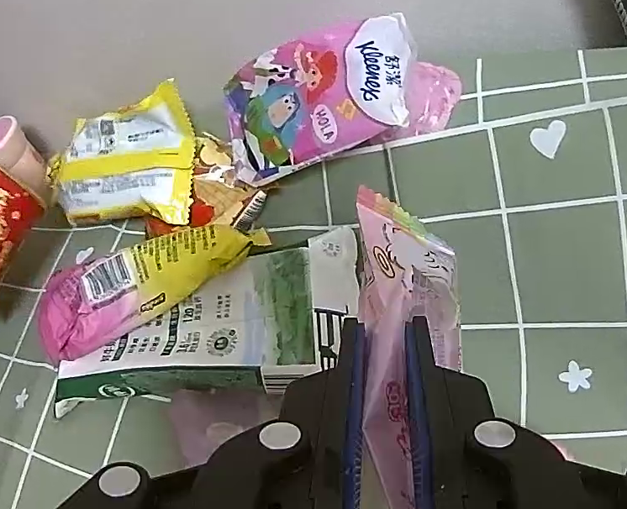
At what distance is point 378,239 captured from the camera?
134 mm

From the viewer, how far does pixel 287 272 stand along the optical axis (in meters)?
0.227

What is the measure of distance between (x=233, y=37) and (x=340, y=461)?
0.251 metres

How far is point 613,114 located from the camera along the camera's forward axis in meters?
0.161

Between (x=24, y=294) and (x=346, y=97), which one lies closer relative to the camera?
(x=346, y=97)

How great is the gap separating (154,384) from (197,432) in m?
0.030

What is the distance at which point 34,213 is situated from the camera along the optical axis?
0.265 m

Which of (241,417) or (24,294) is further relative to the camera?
(24,294)

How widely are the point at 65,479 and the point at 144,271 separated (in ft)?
0.388

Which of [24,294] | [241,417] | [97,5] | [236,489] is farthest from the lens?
[24,294]

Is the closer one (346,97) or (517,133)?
(517,133)

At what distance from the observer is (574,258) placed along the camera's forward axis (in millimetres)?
184

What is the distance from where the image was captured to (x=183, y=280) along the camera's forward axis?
0.224 m

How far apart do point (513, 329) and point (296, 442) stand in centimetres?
15.8

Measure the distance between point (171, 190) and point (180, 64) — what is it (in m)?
0.082

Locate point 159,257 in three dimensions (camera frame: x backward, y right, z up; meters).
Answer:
(-0.228, -0.070, -0.002)

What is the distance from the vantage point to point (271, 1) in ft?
0.808

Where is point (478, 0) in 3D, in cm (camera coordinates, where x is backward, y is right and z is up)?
(-21.9, 7.7, 12.2)

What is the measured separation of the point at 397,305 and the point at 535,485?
0.064 metres

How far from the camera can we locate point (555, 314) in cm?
19.5

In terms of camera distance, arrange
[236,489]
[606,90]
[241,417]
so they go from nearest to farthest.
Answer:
[236,489]
[606,90]
[241,417]

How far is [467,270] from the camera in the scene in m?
0.217

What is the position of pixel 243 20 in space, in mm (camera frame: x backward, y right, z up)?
(-259, -41, 125)
